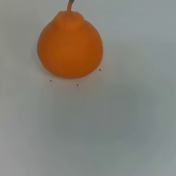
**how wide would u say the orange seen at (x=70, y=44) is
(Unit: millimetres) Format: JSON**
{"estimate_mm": 80}

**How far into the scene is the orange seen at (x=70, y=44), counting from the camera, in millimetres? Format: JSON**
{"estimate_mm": 459}

